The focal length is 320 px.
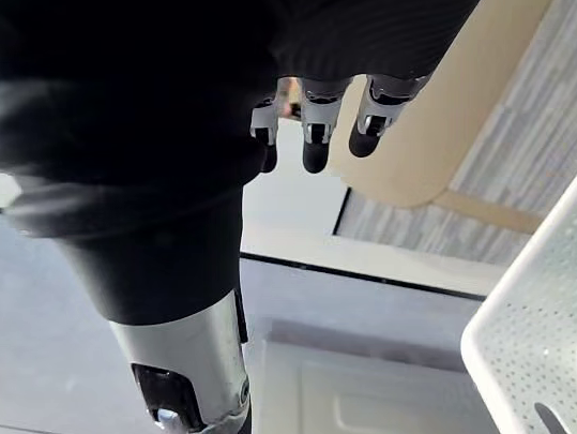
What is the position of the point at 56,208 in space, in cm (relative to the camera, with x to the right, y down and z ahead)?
(-3.3, -0.1, 4.4)

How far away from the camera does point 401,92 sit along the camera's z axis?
0.400ft

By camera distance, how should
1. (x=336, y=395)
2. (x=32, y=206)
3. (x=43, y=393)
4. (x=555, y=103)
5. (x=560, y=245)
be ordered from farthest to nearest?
(x=555, y=103), (x=43, y=393), (x=336, y=395), (x=560, y=245), (x=32, y=206)

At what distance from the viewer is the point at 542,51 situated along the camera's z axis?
0.968 metres

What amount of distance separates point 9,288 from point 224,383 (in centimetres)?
68.6

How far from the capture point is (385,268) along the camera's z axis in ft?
1.716

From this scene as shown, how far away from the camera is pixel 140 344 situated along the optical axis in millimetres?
57

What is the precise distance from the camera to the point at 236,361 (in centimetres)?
6.9

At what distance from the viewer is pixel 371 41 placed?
0.266 ft

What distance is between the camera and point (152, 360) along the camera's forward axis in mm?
59

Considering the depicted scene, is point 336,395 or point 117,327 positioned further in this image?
point 336,395

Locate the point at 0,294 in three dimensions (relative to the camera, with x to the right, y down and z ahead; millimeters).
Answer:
(-527, 140, 545)

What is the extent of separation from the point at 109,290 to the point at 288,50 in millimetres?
64

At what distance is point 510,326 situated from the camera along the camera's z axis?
0.349 meters

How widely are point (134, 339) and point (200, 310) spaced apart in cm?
1.4

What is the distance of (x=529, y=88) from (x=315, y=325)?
0.974 m

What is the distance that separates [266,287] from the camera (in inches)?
20.07

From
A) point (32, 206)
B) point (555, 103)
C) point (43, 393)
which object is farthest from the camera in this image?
point (555, 103)

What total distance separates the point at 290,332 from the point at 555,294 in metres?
0.358

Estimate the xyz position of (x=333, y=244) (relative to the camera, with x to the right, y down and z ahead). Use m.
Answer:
(0.075, 0.047, 0.555)

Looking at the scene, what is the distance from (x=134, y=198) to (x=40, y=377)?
2.940 ft

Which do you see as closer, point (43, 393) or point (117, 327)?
point (117, 327)

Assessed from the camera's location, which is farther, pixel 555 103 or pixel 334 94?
pixel 555 103
